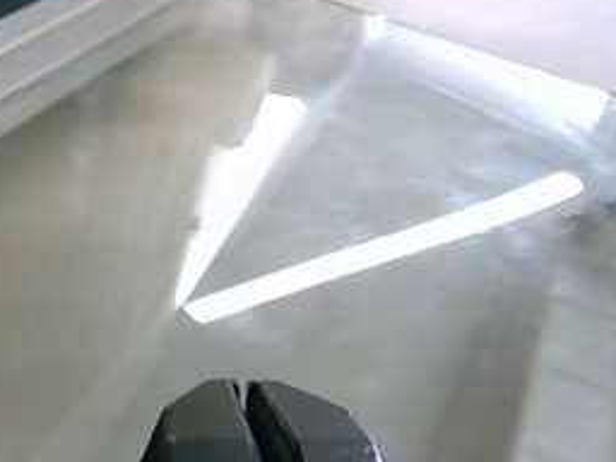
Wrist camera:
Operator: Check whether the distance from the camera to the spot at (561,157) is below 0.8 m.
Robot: yes
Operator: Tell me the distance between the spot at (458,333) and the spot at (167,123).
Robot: Roughly 0.112 m.
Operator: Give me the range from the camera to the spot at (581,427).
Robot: It's about 0.208 m away.
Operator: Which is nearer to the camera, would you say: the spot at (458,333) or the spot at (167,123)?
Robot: Going with the spot at (458,333).
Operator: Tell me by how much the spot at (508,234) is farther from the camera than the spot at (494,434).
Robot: 0.072 m farther.
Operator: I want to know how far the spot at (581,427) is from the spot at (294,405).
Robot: It's about 0.142 m.
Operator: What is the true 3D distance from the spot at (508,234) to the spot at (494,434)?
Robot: My estimate is 0.084 m.
